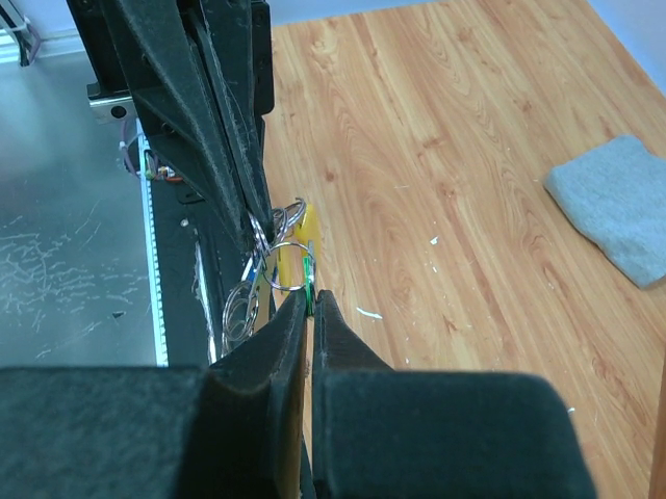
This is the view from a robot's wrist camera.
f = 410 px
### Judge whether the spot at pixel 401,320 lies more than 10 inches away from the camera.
yes

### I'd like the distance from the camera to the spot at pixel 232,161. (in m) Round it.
0.13

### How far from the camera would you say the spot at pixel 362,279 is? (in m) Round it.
0.52

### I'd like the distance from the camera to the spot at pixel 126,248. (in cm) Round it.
53

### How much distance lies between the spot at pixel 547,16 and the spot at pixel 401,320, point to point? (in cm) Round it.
67

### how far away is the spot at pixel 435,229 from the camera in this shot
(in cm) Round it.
56

